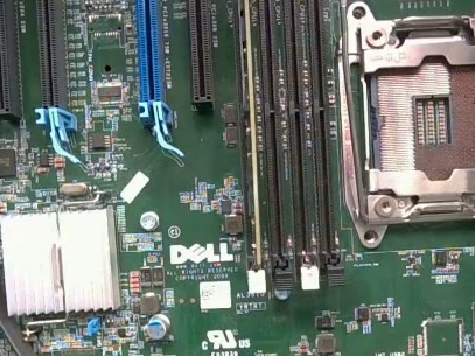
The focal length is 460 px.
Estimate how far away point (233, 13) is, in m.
0.19
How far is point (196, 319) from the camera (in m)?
0.20
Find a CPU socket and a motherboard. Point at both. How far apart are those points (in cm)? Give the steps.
CPU socket: at (437, 156), depth ≈ 19.2 cm
Motherboard: at (259, 160), depth ≈ 19.3 cm
Difference in the image plane ≈ 7.4 cm
Depth difference = 19.3 - 19.2 = 0.1 cm
Distance = sqrt(difference in the image plane^2 + depth difference^2) = sqrt(7.4^2 + 0.1^2) = 7.4 cm
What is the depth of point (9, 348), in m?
0.20
